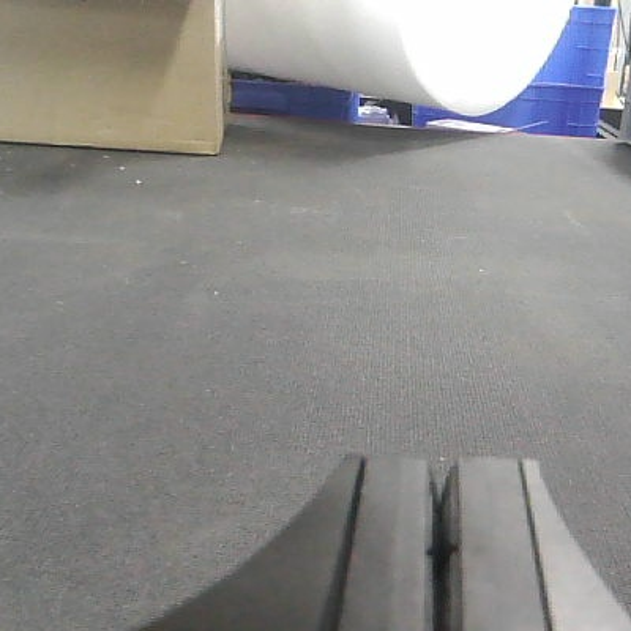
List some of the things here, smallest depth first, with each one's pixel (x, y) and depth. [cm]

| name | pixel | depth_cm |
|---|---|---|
| white cylinder | [467, 57] | 114.2 |
| blue plastic crate | [248, 95] | 130.1 |
| blue plastic crate | [581, 54] | 157.3 |
| blue plastic crate | [551, 109] | 161.3 |

